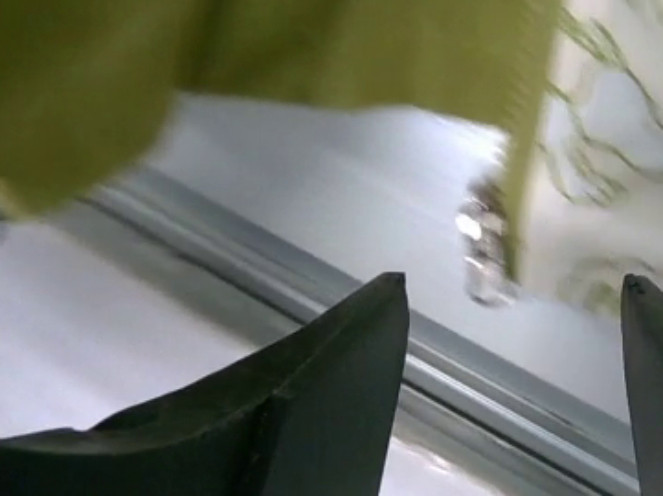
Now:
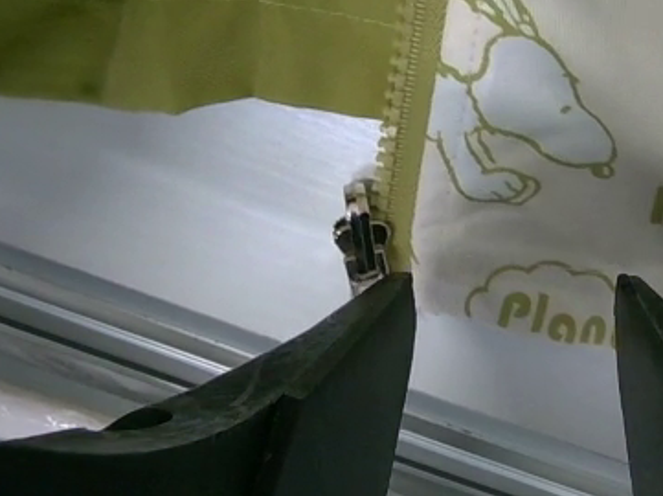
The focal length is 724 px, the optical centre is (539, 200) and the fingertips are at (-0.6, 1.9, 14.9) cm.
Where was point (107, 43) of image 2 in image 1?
[317, 63]
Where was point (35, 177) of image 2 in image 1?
[264, 164]
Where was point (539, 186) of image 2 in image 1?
[626, 192]
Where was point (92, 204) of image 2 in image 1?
[299, 187]
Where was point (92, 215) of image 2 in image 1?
[298, 195]
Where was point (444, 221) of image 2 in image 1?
[550, 217]
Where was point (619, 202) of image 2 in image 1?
out of view
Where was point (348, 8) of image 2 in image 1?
[483, 40]
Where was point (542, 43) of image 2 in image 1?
[628, 72]
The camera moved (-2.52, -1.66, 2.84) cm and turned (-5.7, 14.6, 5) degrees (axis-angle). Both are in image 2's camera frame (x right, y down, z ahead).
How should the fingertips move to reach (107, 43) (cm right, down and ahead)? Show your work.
Match in image 1: (317, 63)
Lens distortion: small
Without the rotation = (317, 63) rotated by (5.7, -14.6, -5) degrees = (67, -4)
Parallax in y = -4 - 43 = -47 px
Pixels from centre = -4 - 200 = -204 px
Depth = (focal length * move down - pixels from centre * move ahead) / parallax = (724 * (-1.66) - (-204) * 2.84) / (-47) = (-1201.84 - (-579.36)) / (-47) = -622.48 / (-47) = 13.2 cm
Right of the camera = (x - centre x) * depth / focal length = (107 - 539) * 13.2 / 724 = -7.9 cm
Down from the camera = (y - centre y) * depth / focal length = (43 - 200) * 13.2 / 724 = -2.9 cm
Offset = (right, down, depth) - fingertips = (-7.9, -2.9, 13.2) - (-0.6, 1.9, 14.9) = (-7.3, -4.8, -1.7) cm
Between the fingers? no
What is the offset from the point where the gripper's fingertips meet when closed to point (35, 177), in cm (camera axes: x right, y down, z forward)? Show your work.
Match in image 1: (264, 164)
Lens distortion: small
Without the rotation = (264, 164) rotated by (5.7, -14.6, -5) degrees = (15, 117)
Parallax in y = 117 - 177 = -60 px
Pixels from centre = 117 - 200 = -83 px
Depth = (focal length * move down - pixels from centre * move ahead) / parallax = (724 * (-1.66) - (-83) * 2.84) / (-60) = (-1201.84 - (-235.72)) / (-60) = -966.12 / (-60) = 16.1 cm
Right of the camera ≈ -11.4 cm
Down from the camera ≈ -0.5 cm
Offset = (right, down, depth) - fingertips = (-11.4, -0.5, 16.1) - (-0.6, 1.9, 14.9) = (-10.8, -2.4, 1.2) cm
Between the fingers? no
